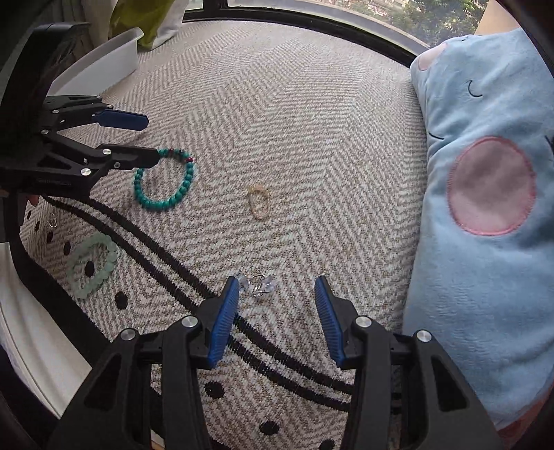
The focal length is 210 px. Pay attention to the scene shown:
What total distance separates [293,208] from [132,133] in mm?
196

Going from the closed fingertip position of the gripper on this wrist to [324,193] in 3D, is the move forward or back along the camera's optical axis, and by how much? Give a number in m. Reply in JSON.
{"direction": "forward", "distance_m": 0.033}

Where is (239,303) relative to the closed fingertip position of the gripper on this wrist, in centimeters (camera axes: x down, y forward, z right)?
(1.1, 0.3, -2.4)

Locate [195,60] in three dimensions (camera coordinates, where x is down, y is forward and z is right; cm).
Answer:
(-26.6, 23.7, -12.5)

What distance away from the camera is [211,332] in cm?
7.5

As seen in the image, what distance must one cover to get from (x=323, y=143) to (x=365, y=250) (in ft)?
0.338

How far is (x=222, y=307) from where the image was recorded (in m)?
0.090

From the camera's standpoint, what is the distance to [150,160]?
14.3cm

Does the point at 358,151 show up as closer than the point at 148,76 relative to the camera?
Yes

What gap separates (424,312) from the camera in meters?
0.093

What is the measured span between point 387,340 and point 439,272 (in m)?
0.063

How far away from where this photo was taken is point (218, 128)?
0.181 m

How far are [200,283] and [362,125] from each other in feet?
0.709

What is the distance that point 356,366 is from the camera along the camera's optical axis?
6.4cm

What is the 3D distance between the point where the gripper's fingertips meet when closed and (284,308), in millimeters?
16

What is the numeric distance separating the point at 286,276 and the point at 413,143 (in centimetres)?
21.1

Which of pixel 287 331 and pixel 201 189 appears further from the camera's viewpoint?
pixel 201 189

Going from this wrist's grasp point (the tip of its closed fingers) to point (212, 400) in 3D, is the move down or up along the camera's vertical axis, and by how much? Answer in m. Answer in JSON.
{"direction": "down", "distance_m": 0.080}

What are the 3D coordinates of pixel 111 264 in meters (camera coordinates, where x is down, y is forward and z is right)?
(0.028, 0.131, -0.131)

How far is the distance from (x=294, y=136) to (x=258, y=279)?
13.0 centimetres

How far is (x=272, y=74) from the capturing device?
22.2 centimetres

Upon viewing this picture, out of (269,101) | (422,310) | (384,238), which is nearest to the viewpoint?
(422,310)

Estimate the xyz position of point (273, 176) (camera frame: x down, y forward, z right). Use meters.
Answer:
(-0.043, 0.165, -0.001)

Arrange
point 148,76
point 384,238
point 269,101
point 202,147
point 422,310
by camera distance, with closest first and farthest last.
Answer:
1. point 422,310
2. point 384,238
3. point 202,147
4. point 269,101
5. point 148,76

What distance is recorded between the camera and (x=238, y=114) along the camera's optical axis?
189 mm

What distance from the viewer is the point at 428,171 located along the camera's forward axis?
0.500 ft

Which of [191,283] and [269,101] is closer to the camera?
[191,283]
